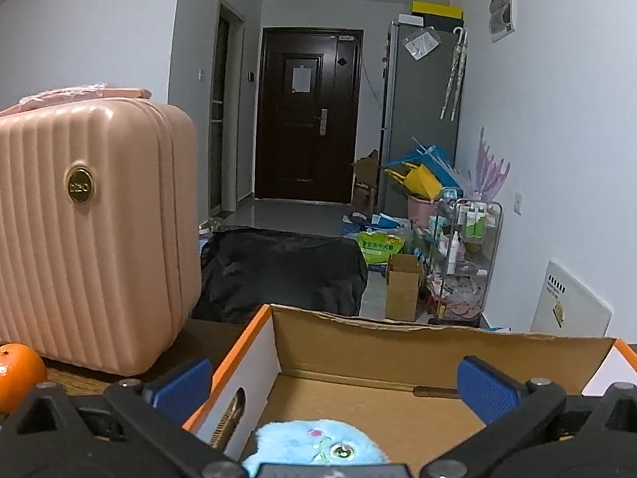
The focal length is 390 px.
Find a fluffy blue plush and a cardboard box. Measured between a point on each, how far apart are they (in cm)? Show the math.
Fluffy blue plush: pixel (296, 442), depth ≈ 21.3 cm
Cardboard box: pixel (405, 270), depth ≈ 197.9 cm
Offset across the image ≈ 38.9 cm
Depth offset = 197.9 - 21.3 = 176.6 cm
Total distance = sqrt(offset across the image^2 + depth offset^2) = sqrt(38.9^2 + 176.6^2) = 180.8 cm
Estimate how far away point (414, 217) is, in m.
2.54
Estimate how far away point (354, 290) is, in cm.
104.4
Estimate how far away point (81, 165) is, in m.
0.22
